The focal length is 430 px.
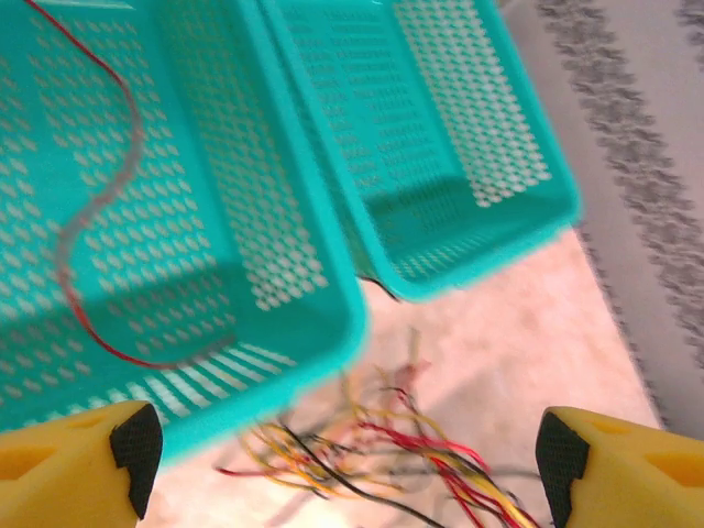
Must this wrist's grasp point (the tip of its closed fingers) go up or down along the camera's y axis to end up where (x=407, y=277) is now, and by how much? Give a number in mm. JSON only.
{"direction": "up", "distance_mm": 27}

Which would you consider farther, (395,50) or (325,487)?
(395,50)

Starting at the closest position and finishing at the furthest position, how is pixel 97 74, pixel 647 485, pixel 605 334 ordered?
1. pixel 647 485
2. pixel 97 74
3. pixel 605 334

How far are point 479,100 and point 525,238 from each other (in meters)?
0.18

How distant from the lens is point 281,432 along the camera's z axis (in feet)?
1.06

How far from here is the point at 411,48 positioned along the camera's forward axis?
18.94 inches

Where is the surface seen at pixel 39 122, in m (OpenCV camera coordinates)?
(-0.206, -0.098, 0.289)

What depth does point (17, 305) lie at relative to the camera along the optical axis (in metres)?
0.26

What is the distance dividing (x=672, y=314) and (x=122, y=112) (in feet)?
2.29

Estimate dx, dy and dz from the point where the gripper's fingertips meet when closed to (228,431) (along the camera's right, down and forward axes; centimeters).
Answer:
(-5.7, 4.5, 11.3)

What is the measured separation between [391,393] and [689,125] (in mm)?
492

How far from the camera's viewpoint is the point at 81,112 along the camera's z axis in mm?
304

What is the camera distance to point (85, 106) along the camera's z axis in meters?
0.31

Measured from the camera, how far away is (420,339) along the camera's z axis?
0.41 metres

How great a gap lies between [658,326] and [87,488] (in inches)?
28.66

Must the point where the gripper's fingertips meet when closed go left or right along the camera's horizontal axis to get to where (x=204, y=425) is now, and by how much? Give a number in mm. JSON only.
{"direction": "left", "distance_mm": 66}

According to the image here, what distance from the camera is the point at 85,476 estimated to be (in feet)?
0.23

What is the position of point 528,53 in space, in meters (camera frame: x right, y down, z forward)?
(0.276, -0.321, 0.642)

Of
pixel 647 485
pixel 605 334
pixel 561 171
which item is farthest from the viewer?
pixel 605 334

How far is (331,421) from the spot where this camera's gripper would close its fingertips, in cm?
26.5

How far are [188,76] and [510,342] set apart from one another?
39.9 centimetres

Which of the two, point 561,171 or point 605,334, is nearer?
point 561,171

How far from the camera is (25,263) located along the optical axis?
0.872 ft

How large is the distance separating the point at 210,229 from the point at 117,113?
0.11m

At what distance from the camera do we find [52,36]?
0.31 metres

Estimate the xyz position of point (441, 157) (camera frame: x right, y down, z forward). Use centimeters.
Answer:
(10.7, -12.1, 47.9)
